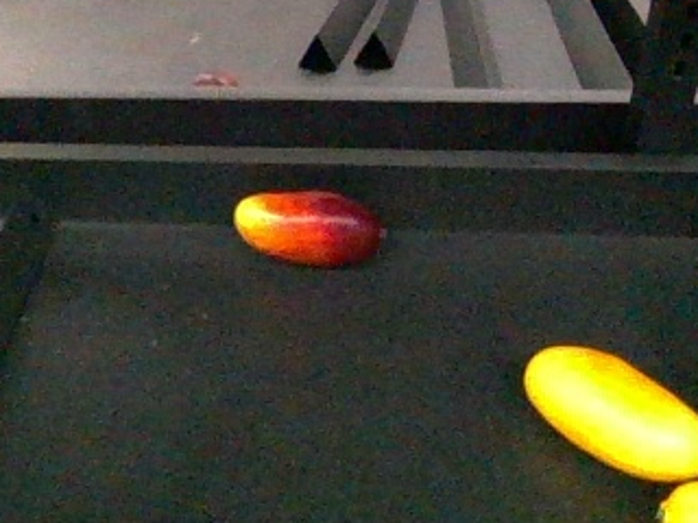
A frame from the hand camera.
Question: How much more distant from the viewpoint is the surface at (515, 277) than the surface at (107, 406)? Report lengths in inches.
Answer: It's 5 in farther away.

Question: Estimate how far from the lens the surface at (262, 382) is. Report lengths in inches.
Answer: 26 in or so.

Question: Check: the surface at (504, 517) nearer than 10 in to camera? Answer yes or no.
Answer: no

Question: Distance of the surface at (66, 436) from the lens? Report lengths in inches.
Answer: Approximately 24 in.

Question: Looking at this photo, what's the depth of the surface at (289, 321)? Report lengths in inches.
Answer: That's 28 in.

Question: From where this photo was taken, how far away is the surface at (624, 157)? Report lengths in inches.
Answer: 32 in from the camera.

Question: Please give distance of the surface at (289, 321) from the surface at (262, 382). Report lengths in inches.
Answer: Straight line: 3 in.

